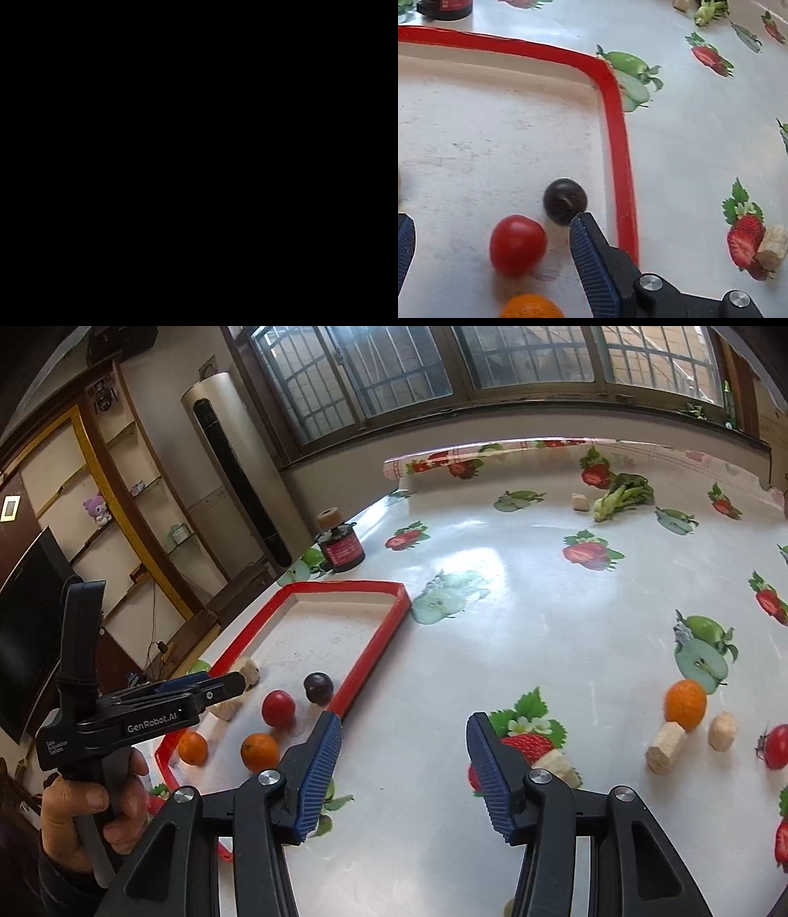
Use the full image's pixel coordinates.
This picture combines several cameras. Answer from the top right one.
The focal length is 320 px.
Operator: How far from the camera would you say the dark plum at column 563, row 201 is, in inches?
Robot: roughly 7.5 inches
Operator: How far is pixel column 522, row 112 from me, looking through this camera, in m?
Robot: roughly 0.244 meters
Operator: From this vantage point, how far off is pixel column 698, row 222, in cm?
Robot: roughly 24.8 centimeters
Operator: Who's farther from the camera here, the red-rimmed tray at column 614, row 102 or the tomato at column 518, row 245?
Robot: the red-rimmed tray
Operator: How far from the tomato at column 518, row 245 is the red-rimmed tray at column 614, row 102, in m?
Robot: roughly 0.141 meters
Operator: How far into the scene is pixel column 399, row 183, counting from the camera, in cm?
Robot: roughly 16.1 centimeters
